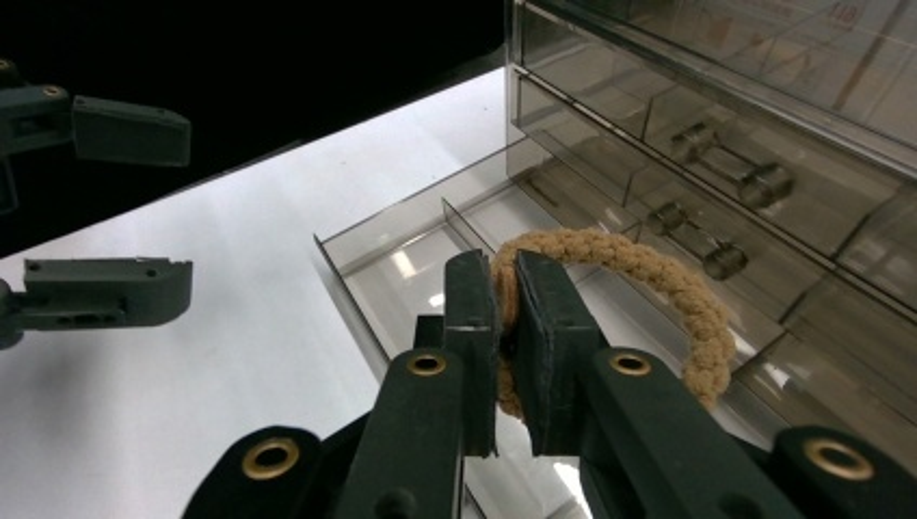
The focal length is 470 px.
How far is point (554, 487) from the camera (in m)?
0.166
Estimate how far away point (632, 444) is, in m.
0.054
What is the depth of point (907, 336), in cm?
12.3
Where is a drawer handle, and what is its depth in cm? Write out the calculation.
Location: (762, 180)
Endpoints: (675, 136), (785, 197)
Size in pixels = sqrt((785 - 675)^2 + (197 - 136)^2) = 126 px
Physical size: about 3.5 cm
Depth = focal length * physical size / size in pixels = 470 * 3.5 / 126 = 13.1 cm
